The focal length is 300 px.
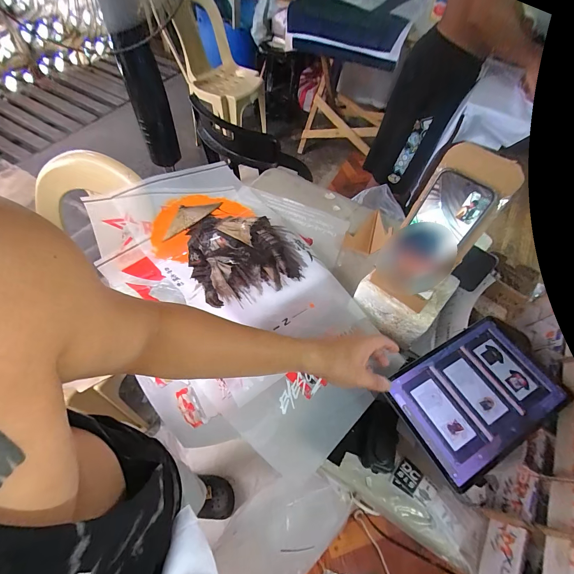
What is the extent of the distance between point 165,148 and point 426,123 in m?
0.93

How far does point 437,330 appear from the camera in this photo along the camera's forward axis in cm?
61.6

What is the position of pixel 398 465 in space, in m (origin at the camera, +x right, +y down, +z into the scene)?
(0.184, 0.294, 0.498)

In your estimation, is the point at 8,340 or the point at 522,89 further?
the point at 522,89

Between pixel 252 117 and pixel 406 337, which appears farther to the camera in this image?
pixel 252 117

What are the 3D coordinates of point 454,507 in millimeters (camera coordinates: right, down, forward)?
(260, 340, 467)

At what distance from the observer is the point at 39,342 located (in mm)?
153

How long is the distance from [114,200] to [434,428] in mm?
779

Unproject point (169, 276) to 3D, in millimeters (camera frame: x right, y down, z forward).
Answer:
(-231, -20, 594)

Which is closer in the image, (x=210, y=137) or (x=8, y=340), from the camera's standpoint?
(x=8, y=340)

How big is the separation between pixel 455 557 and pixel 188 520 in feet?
1.27

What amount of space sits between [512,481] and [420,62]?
3.920ft

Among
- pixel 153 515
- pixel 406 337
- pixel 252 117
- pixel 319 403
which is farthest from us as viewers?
pixel 252 117

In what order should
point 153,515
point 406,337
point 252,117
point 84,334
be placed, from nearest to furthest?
point 84,334 < point 153,515 < point 406,337 < point 252,117

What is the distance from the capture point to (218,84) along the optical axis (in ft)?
6.59

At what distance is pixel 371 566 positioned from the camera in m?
1.01

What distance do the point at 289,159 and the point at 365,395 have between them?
1.07 metres

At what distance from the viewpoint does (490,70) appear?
1.03 metres

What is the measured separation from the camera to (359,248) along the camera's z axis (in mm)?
739

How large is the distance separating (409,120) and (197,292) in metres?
1.08

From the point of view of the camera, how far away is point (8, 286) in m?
0.13

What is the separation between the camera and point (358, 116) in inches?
99.38

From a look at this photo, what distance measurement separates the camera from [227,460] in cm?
114.0
